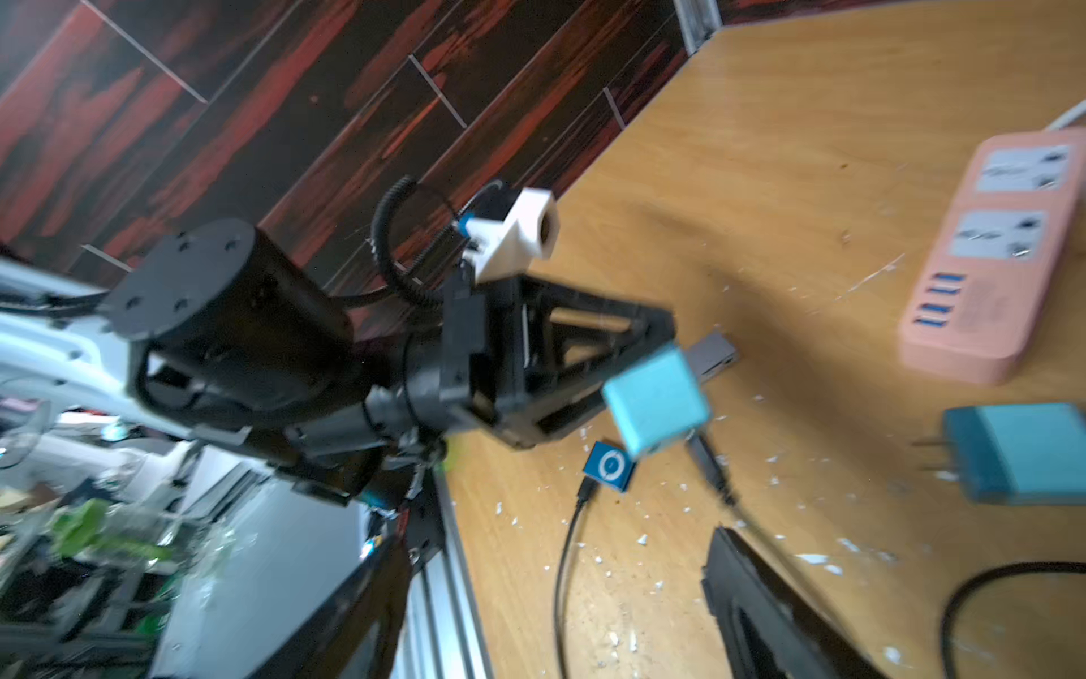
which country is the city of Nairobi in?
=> Nairobi is in Kenya.
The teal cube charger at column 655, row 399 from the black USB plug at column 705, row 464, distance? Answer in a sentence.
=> I'd say 16.8 centimeters.
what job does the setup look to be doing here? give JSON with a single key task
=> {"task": "a robot arm is handling a small light-blue cube above a wooden table with cables and charging gear on it"}
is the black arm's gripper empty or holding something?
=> It looks to be holding a small light-blue cube at its tip.
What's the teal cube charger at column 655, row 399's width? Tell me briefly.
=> Looks like 3.5 centimeters.
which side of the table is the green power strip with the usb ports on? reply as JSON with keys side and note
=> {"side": "right", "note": "the power strip is pink, not green"}
